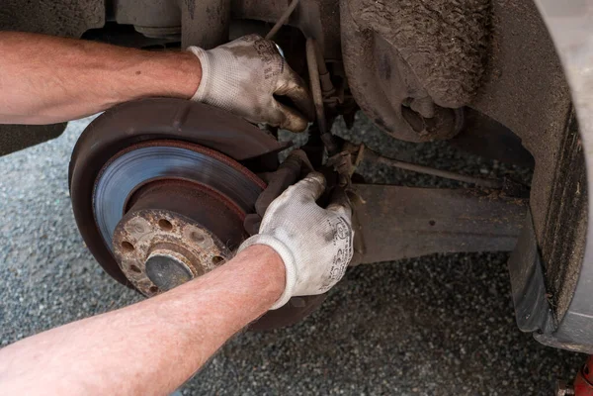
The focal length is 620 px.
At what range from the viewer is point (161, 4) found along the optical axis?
3.83 ft

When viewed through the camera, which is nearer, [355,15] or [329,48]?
[355,15]

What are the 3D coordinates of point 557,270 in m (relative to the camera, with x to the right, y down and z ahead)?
(0.31, 0.09, 0.74)

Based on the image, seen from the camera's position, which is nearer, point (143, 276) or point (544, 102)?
point (544, 102)

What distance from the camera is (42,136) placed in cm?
138

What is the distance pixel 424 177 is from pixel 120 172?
84 cm

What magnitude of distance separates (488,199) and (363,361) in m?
0.43

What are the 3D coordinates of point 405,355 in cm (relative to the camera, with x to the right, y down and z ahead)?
(23, 34, 133)

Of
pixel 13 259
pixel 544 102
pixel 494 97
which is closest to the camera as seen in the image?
pixel 544 102

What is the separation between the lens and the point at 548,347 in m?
1.28

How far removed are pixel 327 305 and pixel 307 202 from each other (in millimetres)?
525

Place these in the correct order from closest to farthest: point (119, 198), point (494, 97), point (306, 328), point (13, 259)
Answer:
point (494, 97)
point (119, 198)
point (306, 328)
point (13, 259)

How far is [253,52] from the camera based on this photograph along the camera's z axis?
3.47 ft

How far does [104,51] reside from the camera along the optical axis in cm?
105

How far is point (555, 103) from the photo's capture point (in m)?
0.74

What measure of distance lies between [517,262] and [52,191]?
4.52 feet

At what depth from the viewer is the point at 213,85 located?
3.36 ft

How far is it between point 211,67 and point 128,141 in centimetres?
19

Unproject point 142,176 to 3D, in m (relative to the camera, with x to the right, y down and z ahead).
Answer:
(-0.26, -0.04, 1.07)

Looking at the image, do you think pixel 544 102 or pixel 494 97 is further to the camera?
pixel 494 97

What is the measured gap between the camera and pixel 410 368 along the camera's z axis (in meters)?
1.30

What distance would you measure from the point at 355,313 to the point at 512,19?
0.80 meters

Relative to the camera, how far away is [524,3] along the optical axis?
760 millimetres
